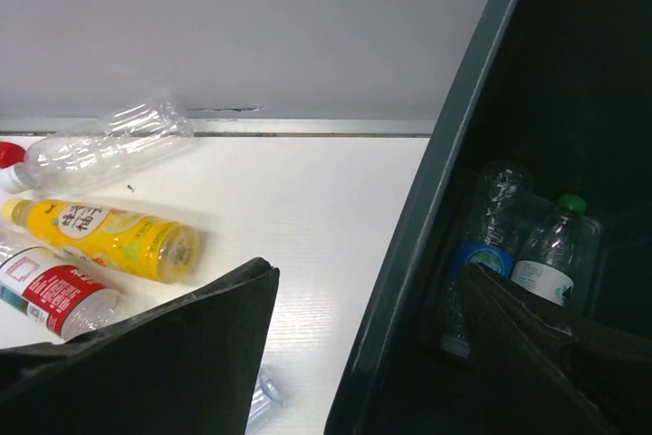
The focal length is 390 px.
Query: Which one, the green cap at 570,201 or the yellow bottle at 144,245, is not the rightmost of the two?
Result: The yellow bottle.
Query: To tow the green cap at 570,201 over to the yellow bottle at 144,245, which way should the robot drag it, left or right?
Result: Left.
